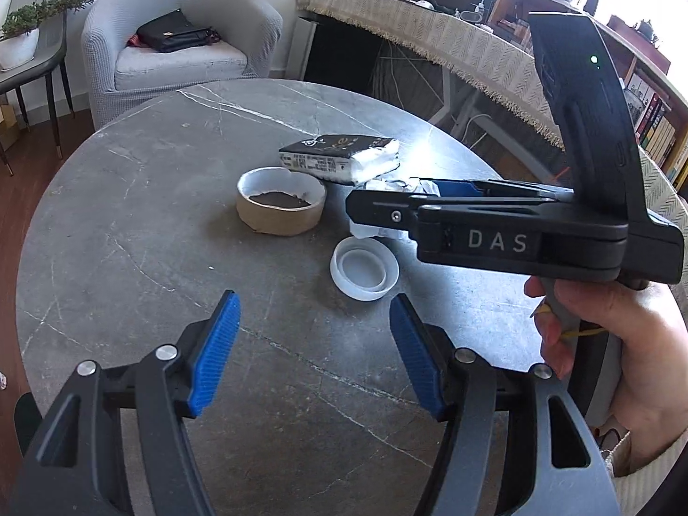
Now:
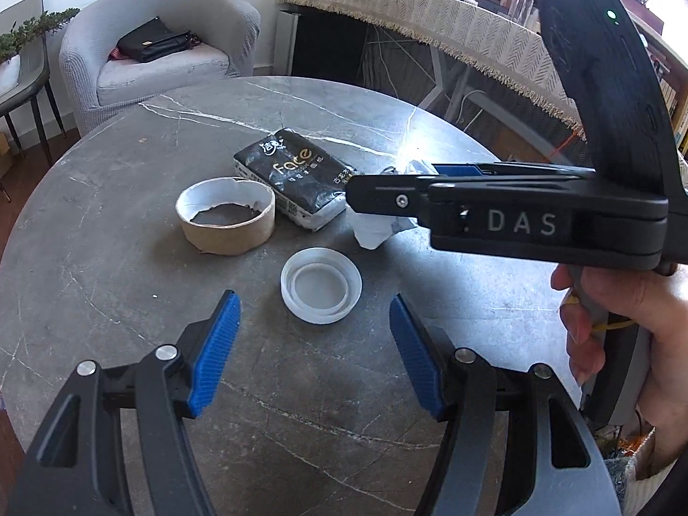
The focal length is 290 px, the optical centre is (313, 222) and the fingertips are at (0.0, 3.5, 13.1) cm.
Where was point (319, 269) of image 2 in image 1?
[361, 255]
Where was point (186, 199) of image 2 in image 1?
[243, 182]
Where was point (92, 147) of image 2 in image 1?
[131, 125]
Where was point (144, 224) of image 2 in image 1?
[195, 202]
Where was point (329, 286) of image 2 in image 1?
[370, 268]
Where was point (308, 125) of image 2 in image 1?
[341, 132]
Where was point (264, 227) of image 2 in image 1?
[316, 214]
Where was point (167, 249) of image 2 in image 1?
[221, 226]
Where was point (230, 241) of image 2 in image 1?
[286, 222]
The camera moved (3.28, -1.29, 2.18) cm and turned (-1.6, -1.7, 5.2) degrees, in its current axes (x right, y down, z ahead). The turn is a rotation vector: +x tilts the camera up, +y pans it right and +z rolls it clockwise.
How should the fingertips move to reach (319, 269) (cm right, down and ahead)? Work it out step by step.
Match in image 1: (361, 255)
Lens distortion: small
Corrected for the turn = (361, 255) rotated by (1.6, 1.7, -5.2) degrees = (372, 242)
Disparity in x = 372 - 319 = 53 px
Pixels from centre = 372 - 313 = 59 px
Depth = (focal length * move right - pixels from centre * move ahead) / disparity = (290 * 3.28 - 59 * 2.18) / 53 = (951.2 - 128.62) / 53 = 822.58 / 53 = 15.5 cm
Right of the camera = (x - centre x) * depth / focal length = (319 - 313) * 15.5 / 290 = 0.3 cm
Down from the camera = (y - centre y) * depth / focal length = (269 - 222) * 15.5 / 290 = 2.5 cm
Offset = (right, down, depth) - fingertips = (0.3, 2.5, 15.5) - (0.0, 3.5, 13.1) = (0.3, -1.0, 2.4) cm
Between the fingers? no
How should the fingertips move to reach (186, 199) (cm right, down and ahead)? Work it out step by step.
Match in image 1: (243, 182)
Lens distortion: too large to triangulate
Depth by eye ~ 15.5 cm
Right of the camera ~ -7.3 cm
Down from the camera ~ -1.4 cm
Offset = (right, down, depth) - fingertips = (-7.3, -1.4, 15.5) - (0.0, 3.5, 13.1) = (-7.3, -4.9, 2.4) cm
Between the fingers? no
